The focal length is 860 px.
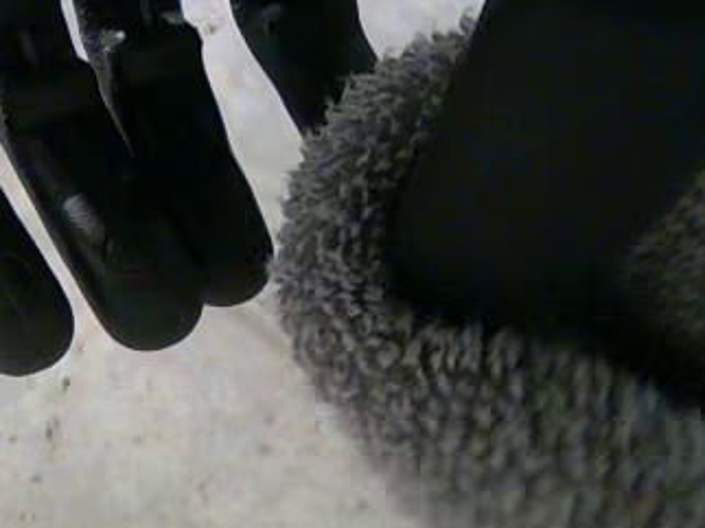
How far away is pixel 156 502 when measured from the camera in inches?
23.61

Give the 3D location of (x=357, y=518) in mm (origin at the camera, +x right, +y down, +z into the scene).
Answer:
(4, 177, 590)

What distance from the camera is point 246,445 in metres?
0.62

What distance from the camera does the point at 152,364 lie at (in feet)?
2.16

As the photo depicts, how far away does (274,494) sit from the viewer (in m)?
0.60

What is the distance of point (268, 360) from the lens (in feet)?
2.15

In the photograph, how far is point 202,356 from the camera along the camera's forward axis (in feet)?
2.16

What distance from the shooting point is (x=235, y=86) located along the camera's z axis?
0.78m

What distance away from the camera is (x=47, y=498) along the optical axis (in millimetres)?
605

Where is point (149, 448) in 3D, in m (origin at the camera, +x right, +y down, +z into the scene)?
(-0.151, 0.137, 0.622)

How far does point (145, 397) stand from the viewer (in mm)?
644

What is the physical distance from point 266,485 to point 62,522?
15.3cm

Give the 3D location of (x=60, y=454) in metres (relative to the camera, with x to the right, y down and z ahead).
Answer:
(-0.221, 0.144, 0.622)
